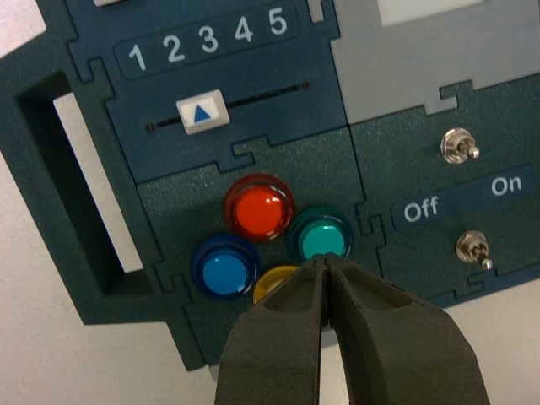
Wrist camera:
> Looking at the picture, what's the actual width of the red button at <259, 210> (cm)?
I'd put it at 3.2 cm.
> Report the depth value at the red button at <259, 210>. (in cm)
The red button at <259, 210> sits about 16.2 cm away.
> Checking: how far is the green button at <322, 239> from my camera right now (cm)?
I'd estimate 17.0 cm.
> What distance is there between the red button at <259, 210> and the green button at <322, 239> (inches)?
~1.3 in
